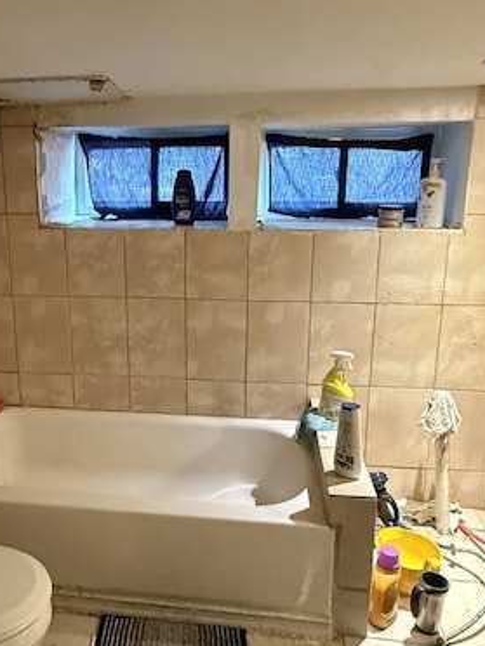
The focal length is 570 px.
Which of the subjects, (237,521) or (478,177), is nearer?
(237,521)

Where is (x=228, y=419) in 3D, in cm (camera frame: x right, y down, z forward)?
(-8, 40, 239)

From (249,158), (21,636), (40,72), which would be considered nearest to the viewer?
(21,636)

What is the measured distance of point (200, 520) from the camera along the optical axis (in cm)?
175

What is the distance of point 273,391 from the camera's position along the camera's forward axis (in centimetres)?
239

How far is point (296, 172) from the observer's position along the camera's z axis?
2.56 m

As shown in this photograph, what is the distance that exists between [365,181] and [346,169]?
3.9 inches

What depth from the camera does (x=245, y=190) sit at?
2.22 m

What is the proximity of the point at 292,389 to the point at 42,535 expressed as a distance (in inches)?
43.8

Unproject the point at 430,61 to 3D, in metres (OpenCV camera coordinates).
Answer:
(0.53, -0.77, 1.74)

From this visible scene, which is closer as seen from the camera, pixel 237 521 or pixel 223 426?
pixel 237 521

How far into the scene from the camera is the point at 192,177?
2.34 metres

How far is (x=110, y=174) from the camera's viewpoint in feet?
8.36

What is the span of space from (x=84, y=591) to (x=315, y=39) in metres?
1.78

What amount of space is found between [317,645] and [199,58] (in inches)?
69.0

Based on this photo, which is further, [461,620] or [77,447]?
[77,447]

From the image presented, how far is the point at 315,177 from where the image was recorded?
2.56 meters

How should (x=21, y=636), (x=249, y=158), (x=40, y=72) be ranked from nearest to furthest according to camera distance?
(x=21, y=636) → (x=40, y=72) → (x=249, y=158)

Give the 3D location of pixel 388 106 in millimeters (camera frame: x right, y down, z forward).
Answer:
(502, -781, 2125)

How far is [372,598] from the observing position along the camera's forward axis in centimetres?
189

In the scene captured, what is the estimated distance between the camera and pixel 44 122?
2.14m

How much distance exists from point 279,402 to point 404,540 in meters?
0.67

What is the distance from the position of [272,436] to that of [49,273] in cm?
112
